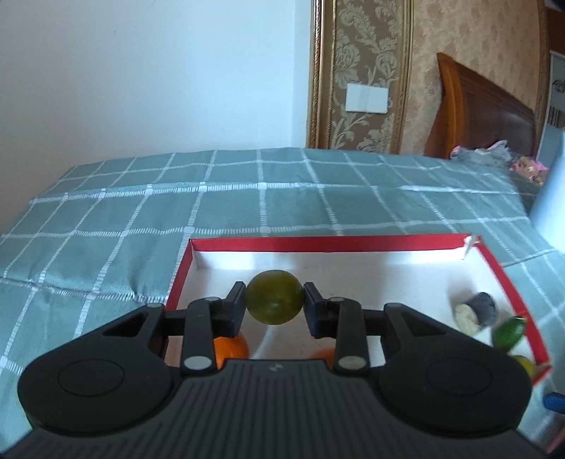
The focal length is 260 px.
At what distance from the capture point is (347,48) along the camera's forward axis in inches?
24.91

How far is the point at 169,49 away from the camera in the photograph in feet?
1.844

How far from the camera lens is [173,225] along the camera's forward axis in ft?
1.027

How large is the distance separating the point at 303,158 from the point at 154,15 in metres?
0.579

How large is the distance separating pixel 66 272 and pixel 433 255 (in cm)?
42.0

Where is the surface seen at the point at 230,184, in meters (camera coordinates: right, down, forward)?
(-0.070, -0.061, 0.407)

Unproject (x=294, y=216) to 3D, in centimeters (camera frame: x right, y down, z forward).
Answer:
(2.5, -0.8, 34.0)

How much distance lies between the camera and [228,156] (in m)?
0.505

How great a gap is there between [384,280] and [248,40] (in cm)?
71.9

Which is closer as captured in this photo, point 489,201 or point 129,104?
point 489,201

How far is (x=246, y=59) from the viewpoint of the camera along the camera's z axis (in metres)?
0.651

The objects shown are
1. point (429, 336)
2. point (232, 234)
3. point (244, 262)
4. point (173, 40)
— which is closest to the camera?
point (429, 336)

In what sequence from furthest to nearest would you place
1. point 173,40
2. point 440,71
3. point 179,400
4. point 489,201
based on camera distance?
point 440,71
point 173,40
point 489,201
point 179,400

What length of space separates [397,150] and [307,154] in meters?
0.584

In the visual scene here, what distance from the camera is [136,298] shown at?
0.215 metres

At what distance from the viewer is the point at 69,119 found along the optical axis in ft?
1.793

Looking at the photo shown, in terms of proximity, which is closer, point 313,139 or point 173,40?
point 173,40

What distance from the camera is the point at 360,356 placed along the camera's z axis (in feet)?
0.206

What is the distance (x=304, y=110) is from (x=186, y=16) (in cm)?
44.9

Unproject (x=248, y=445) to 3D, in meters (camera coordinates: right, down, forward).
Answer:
(-0.005, 0.041, 0.035)

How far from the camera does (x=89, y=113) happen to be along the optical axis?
1.864 ft

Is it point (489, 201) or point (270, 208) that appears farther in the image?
point (489, 201)

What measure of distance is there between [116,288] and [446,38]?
1.381 m
